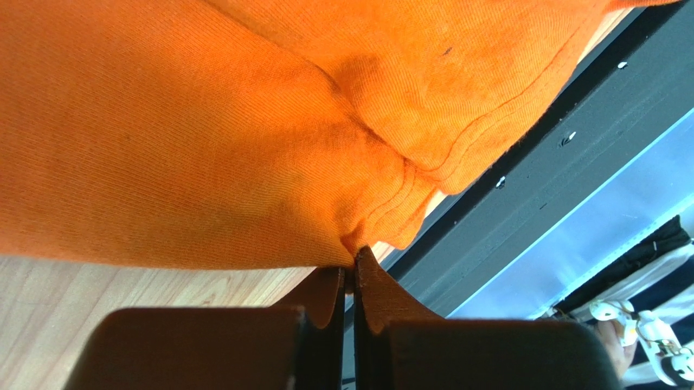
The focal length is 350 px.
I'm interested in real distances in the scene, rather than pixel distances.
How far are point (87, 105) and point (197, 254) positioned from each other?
0.044 meters

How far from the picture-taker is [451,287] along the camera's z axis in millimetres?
259

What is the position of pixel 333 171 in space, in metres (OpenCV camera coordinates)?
(-0.005, -0.008, 0.101)

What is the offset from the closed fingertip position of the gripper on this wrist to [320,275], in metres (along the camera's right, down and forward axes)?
(-0.008, 0.003, -0.051)

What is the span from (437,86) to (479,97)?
0.048ft

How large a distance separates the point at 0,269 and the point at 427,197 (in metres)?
0.126

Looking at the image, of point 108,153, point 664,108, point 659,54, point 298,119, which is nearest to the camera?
point 108,153

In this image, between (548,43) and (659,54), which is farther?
(659,54)

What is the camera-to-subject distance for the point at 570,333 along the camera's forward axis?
32mm

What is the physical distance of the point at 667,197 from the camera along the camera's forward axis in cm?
40.4

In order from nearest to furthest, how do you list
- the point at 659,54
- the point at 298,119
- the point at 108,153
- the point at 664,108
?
the point at 108,153
the point at 298,119
the point at 659,54
the point at 664,108

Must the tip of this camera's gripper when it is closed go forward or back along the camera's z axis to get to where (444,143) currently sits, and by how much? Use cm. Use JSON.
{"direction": "back", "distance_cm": 4.2}

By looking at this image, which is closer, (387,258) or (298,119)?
(298,119)

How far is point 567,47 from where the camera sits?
10.2 cm

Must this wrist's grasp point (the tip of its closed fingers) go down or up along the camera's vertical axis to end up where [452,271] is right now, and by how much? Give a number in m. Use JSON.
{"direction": "down", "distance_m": 0.030}

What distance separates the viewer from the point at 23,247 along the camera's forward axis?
75 mm

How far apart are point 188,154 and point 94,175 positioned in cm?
1.8

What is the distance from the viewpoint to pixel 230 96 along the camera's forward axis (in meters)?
0.079

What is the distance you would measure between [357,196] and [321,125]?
27 mm

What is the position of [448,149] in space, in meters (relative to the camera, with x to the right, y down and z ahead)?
(0.030, -0.015, 0.109)

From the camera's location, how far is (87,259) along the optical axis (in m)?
0.083

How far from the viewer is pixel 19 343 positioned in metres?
0.107

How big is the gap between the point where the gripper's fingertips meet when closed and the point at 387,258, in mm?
43

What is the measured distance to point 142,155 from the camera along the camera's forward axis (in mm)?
74

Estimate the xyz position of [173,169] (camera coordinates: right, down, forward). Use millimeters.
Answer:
(-40, -6, 79)

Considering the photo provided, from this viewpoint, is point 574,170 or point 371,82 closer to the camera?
point 371,82
